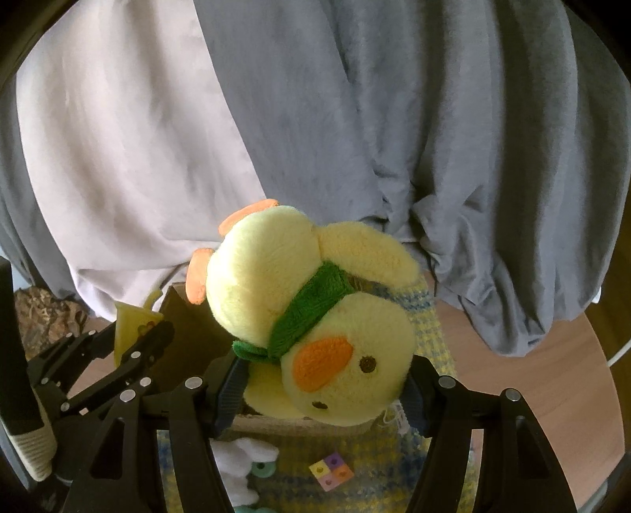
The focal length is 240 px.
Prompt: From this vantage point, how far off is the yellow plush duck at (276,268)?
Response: About 3.4 in.

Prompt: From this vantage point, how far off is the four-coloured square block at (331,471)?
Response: About 8.3 in.

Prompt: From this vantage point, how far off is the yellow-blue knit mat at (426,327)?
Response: About 14.2 in.

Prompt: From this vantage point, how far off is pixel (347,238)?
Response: About 3.7 in.

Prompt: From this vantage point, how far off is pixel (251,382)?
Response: About 3.9 in.

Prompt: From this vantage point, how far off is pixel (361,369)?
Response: About 3.0 in.

